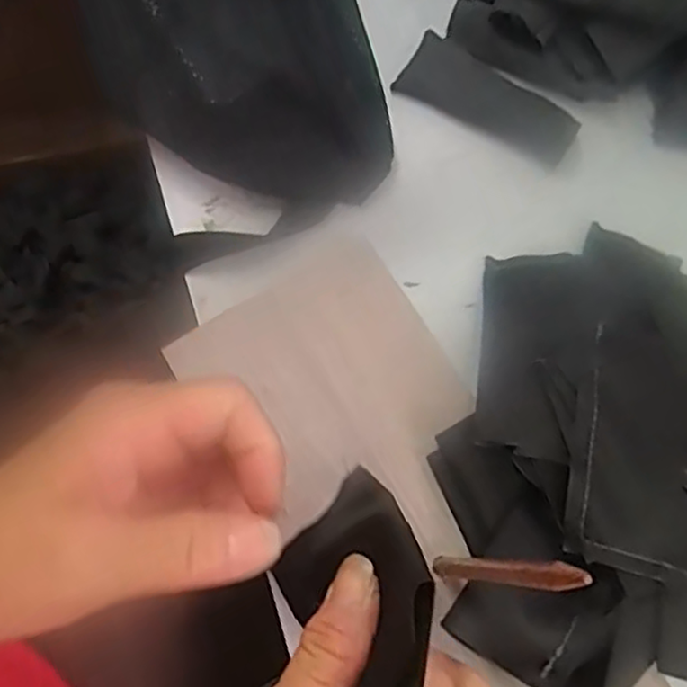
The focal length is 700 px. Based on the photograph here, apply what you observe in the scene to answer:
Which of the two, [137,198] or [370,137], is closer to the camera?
[370,137]

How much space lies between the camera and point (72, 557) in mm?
178

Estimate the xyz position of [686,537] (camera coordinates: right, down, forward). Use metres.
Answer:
(0.148, 0.084, 0.304)

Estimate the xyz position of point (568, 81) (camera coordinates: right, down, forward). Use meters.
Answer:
(0.131, -0.152, 0.408)

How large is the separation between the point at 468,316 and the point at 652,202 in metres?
0.130

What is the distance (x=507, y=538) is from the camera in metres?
0.313

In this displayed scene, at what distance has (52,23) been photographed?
36.09 inches

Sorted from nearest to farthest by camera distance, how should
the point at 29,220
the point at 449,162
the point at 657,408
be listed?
1. the point at 657,408
2. the point at 449,162
3. the point at 29,220

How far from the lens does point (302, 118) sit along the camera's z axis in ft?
1.236

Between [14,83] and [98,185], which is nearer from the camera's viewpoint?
[98,185]

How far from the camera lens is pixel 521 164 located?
407mm

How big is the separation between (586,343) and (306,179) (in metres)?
0.172

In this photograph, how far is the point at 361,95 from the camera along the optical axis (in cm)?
37.4

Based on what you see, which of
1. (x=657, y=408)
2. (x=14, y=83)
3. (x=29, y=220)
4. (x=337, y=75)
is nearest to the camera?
(x=657, y=408)

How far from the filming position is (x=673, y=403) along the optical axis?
0.331m

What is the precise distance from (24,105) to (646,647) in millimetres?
1066

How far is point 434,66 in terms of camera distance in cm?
41.7

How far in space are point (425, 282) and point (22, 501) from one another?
0.802 feet

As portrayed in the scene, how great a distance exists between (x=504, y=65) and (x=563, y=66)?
1.33 inches

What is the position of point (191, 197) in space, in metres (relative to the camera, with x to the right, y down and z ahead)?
(-0.083, -0.079, 0.381)

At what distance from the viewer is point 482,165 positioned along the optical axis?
40.8 cm

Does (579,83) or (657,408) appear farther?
(579,83)

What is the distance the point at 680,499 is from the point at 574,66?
0.246 metres
